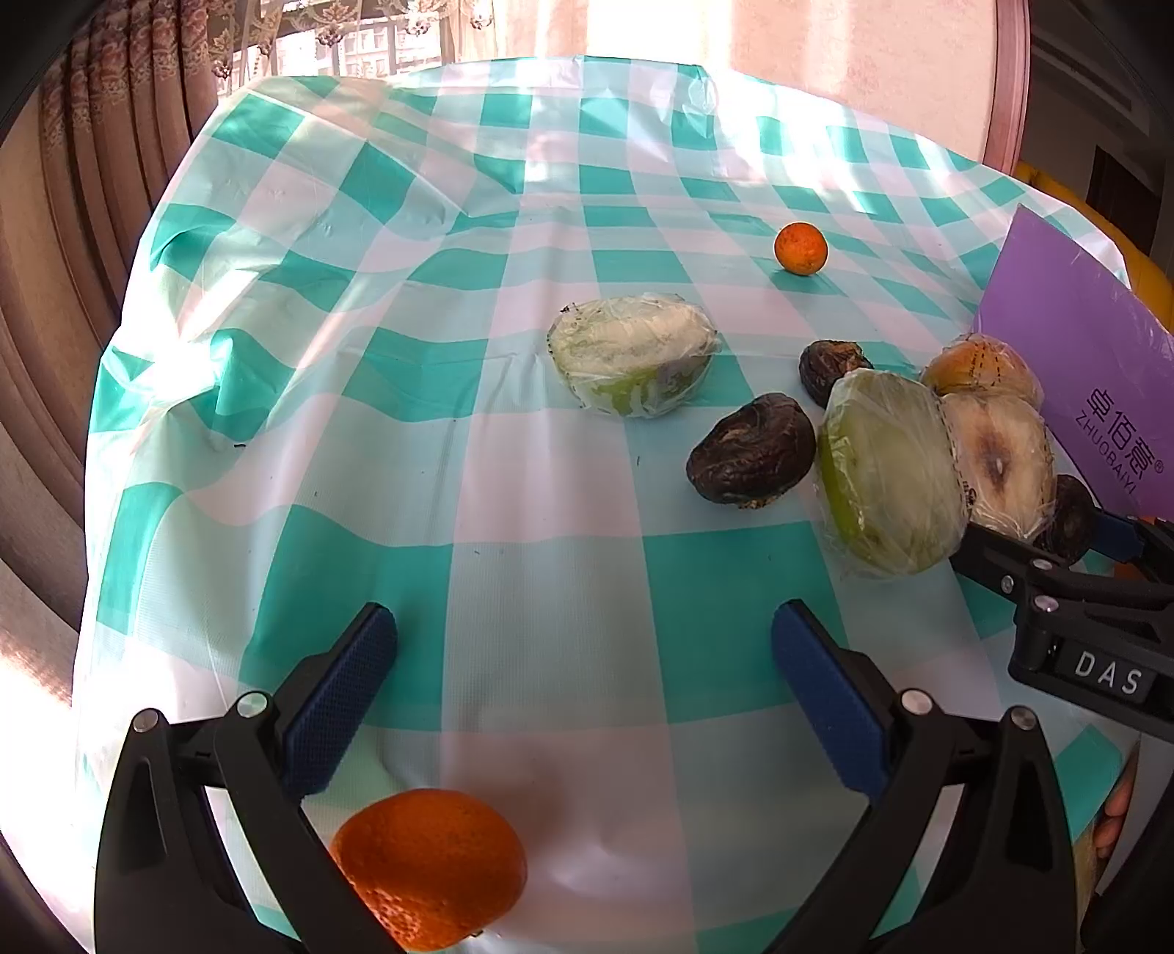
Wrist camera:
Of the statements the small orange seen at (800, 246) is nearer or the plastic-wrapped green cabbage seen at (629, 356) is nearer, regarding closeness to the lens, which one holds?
The plastic-wrapped green cabbage is nearer.
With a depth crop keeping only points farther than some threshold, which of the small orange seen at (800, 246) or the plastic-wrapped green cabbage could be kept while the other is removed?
The small orange.
